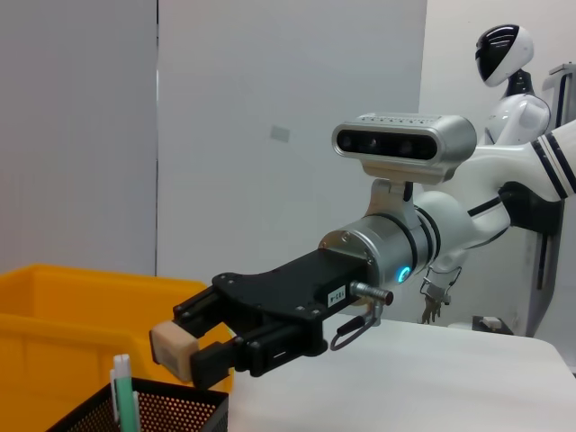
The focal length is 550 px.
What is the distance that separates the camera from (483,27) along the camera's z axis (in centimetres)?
223.4

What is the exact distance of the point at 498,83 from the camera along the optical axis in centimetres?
194.5

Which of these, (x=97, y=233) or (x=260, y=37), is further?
(x=260, y=37)

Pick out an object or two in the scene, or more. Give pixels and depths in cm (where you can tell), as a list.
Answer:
- beige block [173,344]
- green-and-white stick [122,396]: 30.9 cm

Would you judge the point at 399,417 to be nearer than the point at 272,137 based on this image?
Yes

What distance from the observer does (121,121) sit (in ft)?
2.474

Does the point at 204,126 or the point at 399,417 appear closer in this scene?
the point at 399,417

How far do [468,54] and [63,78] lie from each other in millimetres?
1969

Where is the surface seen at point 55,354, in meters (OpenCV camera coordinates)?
(-0.161, 0.096, 0.393)

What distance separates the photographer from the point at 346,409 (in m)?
0.530

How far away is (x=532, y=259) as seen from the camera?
2.011 metres

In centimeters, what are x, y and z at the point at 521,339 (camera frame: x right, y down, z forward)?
(32.0, 16.2, 74.1)

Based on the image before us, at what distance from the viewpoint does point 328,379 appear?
1.945 feet

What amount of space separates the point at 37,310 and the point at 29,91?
0.227 metres

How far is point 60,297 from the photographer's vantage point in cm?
53.2

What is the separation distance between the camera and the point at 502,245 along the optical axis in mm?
2411

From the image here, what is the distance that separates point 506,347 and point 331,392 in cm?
27.8

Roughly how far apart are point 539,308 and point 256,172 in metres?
1.517
